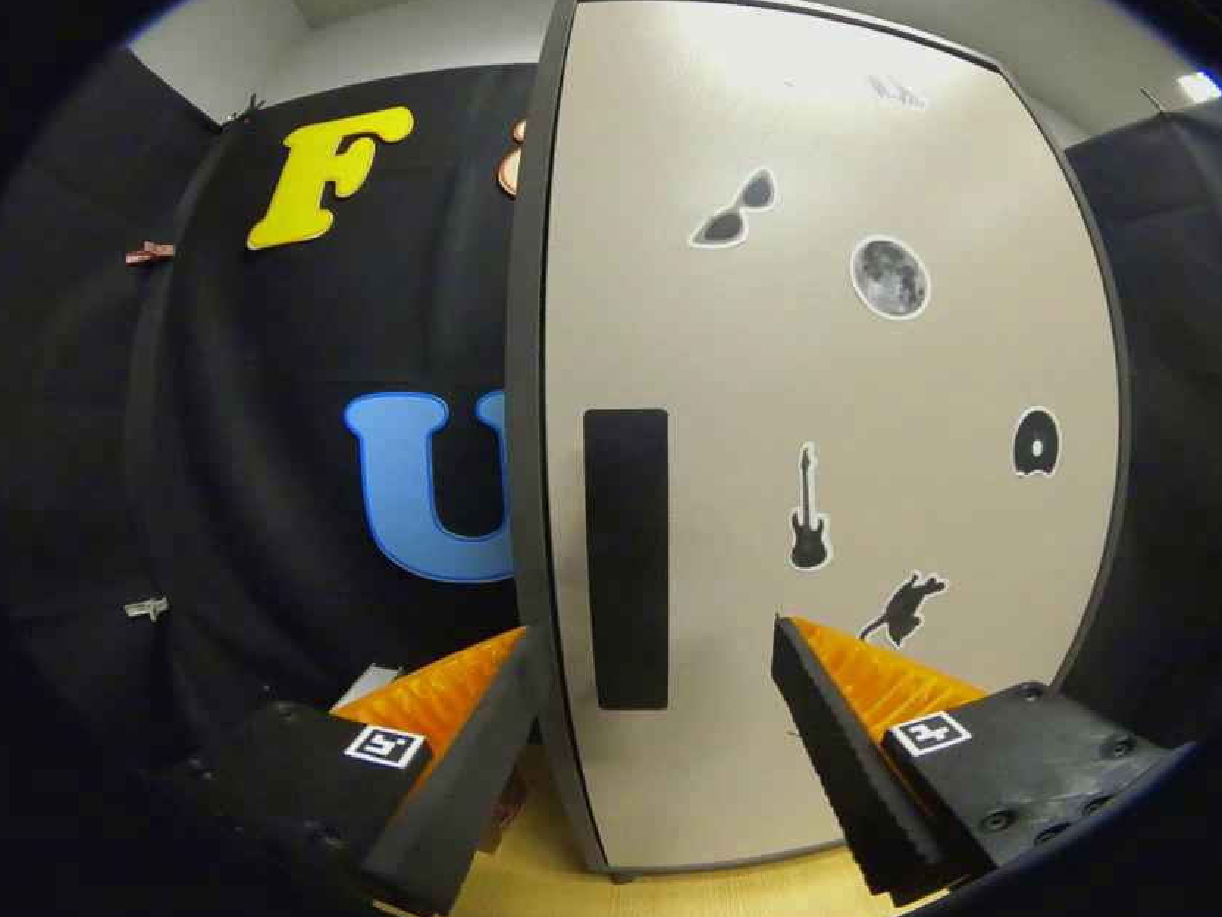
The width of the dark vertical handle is 0.036 m.
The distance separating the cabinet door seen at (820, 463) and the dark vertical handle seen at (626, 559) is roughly 0.101 m.
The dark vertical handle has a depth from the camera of 0.205 m.
